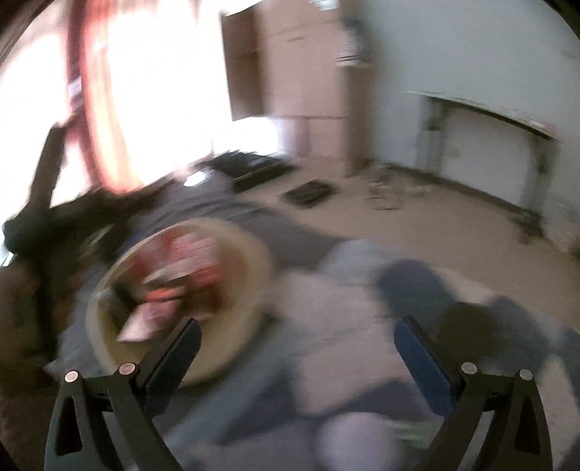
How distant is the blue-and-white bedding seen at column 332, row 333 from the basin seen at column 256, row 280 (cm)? Best guess: 10.1 cm.
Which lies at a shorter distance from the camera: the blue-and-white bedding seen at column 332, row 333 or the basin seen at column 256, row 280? the blue-and-white bedding
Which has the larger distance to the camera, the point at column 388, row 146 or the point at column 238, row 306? That's the point at column 388, row 146.
